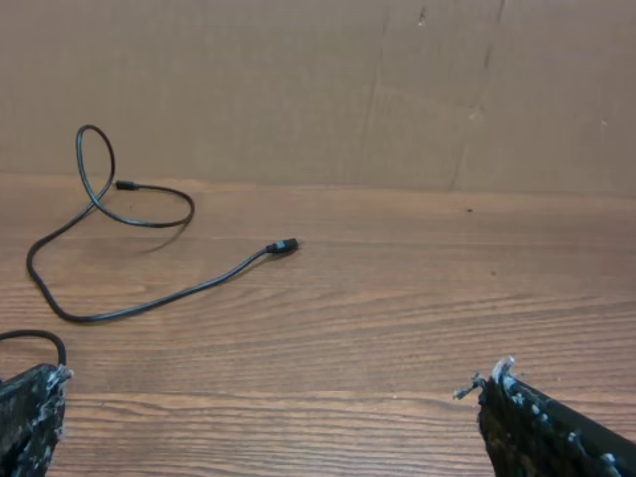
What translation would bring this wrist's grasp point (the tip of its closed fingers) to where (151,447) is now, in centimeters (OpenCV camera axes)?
(-9.1, 9.3, 15.7)

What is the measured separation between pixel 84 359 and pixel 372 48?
483 millimetres

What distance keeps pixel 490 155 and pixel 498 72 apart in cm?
11.6

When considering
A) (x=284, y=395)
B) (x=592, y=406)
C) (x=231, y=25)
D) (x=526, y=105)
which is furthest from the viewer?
(x=526, y=105)

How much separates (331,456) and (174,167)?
1.494 ft

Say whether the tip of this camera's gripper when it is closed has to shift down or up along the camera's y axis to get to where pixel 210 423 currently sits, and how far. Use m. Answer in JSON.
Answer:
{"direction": "down", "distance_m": 0.085}

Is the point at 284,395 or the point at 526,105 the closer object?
the point at 284,395

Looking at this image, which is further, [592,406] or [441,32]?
[441,32]

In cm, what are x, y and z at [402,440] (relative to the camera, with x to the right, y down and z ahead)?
(5.3, 13.0, 28.1)

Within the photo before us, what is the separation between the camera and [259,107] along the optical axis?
571mm

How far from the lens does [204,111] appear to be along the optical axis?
1.844 ft

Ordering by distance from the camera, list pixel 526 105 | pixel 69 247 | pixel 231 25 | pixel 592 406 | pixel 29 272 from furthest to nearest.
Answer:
pixel 526 105
pixel 231 25
pixel 69 247
pixel 29 272
pixel 592 406

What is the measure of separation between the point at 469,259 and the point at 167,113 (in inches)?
16.44

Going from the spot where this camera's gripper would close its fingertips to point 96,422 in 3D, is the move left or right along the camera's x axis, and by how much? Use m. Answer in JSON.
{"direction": "left", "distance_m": 0.131}

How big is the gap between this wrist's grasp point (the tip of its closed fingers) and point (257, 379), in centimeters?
22.6

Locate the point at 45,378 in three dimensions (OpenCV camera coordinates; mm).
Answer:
(-56, 29, 83)

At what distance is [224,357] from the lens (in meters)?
0.32

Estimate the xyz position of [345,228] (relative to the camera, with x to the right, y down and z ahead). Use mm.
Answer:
(31, -12, 524)

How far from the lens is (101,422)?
261 millimetres

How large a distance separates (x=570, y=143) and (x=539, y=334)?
0.39 m

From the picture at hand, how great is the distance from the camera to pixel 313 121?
0.59 meters

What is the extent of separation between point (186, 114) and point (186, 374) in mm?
377

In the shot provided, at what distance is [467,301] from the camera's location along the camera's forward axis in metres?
0.42

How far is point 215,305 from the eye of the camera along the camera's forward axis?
1.223 feet

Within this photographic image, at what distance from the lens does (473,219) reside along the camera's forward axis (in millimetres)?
584

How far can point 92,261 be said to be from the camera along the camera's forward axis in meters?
0.41

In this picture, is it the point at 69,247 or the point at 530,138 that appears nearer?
the point at 69,247
